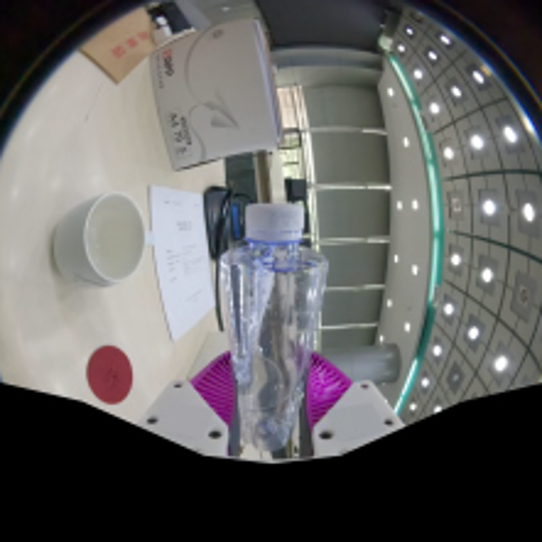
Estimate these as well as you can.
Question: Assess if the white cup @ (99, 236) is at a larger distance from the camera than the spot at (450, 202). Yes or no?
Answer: no

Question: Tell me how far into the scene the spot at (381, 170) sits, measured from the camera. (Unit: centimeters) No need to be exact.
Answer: 420

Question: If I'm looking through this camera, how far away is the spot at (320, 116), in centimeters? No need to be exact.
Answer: 385

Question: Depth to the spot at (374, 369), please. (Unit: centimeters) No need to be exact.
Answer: 401

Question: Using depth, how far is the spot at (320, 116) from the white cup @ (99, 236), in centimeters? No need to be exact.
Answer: 523

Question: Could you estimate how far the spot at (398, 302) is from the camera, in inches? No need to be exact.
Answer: 172

